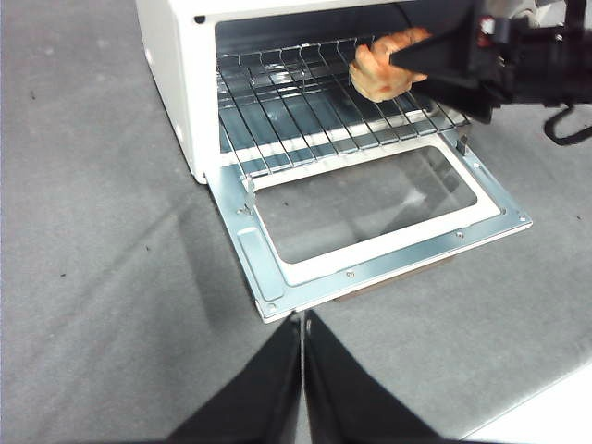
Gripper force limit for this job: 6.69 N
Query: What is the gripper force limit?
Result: 6.69 N
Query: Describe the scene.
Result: A small white toaster oven sits on a dark grey surface with its glass door lowered. A black robotic gripper at the upper right is at a golden-brown, bread-like item on the wire rack. Part of another dark gripper shows at the bottom edge.
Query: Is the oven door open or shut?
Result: Open
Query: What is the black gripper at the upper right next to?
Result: The bread-like item on the oven rack
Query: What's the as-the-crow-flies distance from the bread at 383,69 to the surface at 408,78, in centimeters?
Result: 2.9
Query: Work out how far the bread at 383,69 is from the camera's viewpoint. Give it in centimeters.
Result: 38.8
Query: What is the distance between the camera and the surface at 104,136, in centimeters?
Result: 45.8
